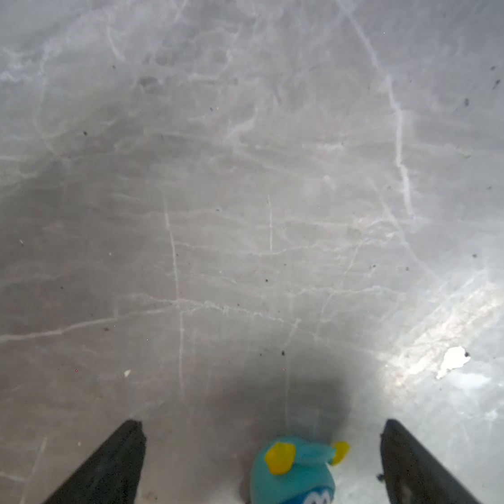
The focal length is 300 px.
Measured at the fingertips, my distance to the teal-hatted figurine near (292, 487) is 1.6 centimeters.
